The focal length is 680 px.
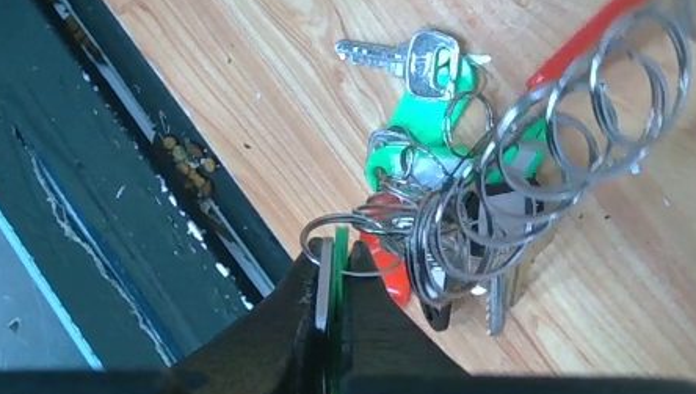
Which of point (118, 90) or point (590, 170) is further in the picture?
point (118, 90)

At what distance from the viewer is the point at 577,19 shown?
0.690ft

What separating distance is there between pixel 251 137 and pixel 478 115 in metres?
0.104

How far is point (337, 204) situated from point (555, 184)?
90mm

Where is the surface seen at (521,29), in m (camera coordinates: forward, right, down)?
(0.221, 0.058, -0.056)

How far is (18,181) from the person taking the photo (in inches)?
15.13

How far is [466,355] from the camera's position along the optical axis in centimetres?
26.3

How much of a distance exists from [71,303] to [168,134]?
0.397ft

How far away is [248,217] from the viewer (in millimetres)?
317

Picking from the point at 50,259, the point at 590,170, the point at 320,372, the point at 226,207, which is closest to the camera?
the point at 320,372

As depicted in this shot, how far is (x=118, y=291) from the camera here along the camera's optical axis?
36.1cm

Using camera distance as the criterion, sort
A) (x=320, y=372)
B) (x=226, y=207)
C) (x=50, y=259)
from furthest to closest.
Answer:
(x=50, y=259), (x=226, y=207), (x=320, y=372)

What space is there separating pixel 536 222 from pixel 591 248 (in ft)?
0.075

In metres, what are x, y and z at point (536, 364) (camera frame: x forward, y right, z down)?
(0.248, 0.069, 0.061)

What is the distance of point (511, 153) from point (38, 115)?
10.36 inches

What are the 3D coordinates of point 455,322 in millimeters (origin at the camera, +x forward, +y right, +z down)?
(262, 42, 48)

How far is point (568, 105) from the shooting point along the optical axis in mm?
217

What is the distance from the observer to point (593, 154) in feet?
0.703

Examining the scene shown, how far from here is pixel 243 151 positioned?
0.296m

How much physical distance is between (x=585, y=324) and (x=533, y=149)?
0.065m

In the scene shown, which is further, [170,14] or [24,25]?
[24,25]

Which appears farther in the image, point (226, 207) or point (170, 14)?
point (226, 207)

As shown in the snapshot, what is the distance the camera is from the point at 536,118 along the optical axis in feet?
0.716
